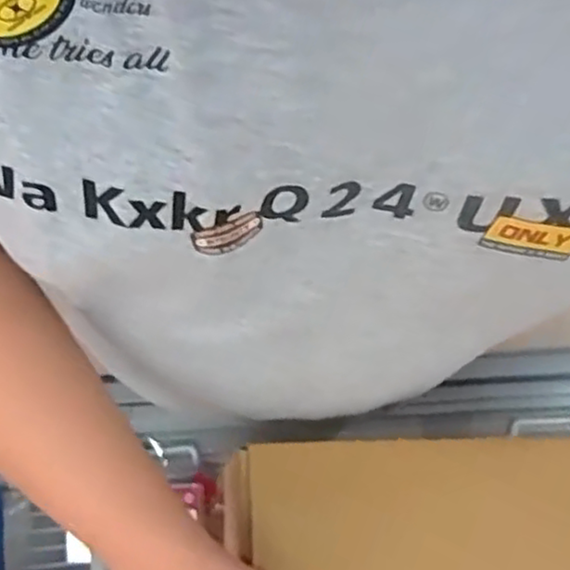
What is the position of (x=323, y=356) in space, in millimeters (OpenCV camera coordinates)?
(19, 36, 351)

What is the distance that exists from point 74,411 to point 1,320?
0.06 meters

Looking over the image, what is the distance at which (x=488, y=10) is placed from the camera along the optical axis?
0.684 ft

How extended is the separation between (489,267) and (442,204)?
4.2 centimetres

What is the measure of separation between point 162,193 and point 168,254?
0.111 ft

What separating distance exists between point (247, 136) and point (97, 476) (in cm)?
21.0

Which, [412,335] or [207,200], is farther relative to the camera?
[412,335]

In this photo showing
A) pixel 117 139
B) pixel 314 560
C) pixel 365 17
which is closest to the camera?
pixel 365 17

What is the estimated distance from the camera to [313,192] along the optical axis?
258 mm

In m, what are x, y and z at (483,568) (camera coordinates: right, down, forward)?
(0.120, 0.173, 0.425)

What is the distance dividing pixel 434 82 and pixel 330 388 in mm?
203

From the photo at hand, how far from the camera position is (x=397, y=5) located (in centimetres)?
20.3

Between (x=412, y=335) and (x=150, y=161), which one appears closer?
(x=150, y=161)

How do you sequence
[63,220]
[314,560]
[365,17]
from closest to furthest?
[365,17]
[63,220]
[314,560]

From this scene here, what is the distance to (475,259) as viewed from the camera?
286 mm

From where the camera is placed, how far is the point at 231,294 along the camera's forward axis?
11.92 inches

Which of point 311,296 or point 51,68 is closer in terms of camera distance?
point 51,68

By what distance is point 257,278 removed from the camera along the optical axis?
0.29m

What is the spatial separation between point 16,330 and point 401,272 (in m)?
0.20

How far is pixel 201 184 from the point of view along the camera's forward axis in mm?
240

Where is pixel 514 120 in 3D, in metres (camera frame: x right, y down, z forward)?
(0.072, -0.052, 0.233)

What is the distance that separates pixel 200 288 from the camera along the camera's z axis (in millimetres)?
296

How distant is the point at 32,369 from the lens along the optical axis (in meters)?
0.35
